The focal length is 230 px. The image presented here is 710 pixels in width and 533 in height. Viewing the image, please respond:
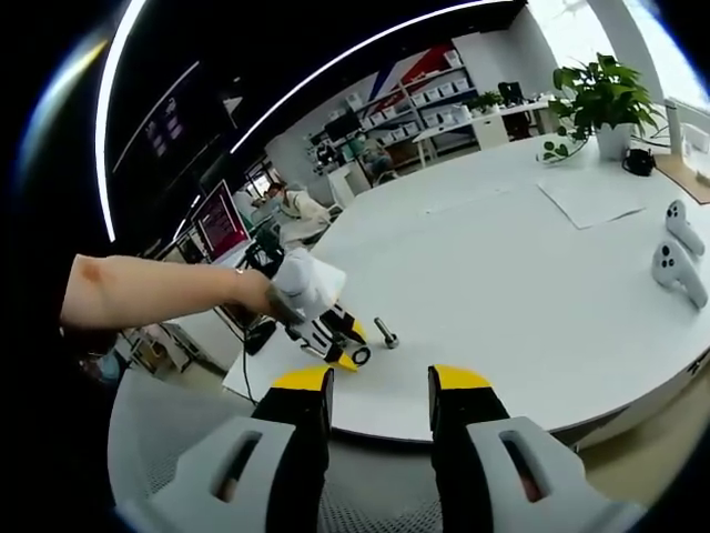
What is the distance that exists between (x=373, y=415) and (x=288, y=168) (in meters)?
5.98

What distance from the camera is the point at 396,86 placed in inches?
157.93

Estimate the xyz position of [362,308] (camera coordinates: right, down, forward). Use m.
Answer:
(-0.020, 0.087, 0.466)

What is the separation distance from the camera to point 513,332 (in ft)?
0.85

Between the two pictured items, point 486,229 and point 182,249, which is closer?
point 486,229

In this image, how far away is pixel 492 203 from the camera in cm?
53.6

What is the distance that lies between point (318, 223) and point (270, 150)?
4.07m

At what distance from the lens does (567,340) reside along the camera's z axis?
7.87 inches

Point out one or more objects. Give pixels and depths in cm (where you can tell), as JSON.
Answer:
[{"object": "stud", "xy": [386, 331], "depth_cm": 33.3}, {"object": "seated person", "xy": [294, 205], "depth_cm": 243.8}, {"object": "potted plant", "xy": [605, 106]}]

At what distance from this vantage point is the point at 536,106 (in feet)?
5.92

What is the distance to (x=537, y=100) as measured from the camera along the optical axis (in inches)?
82.77

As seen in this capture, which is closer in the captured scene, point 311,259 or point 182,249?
point 311,259

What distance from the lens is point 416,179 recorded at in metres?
1.05

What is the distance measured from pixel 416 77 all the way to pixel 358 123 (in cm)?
205.2

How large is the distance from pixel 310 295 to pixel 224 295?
12.7cm

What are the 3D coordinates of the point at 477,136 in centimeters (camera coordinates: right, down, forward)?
(125.1, -153.3, 228.9)

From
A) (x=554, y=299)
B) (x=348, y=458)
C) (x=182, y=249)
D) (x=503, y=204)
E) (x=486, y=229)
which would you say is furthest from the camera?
(x=182, y=249)

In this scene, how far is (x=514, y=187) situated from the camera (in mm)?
549
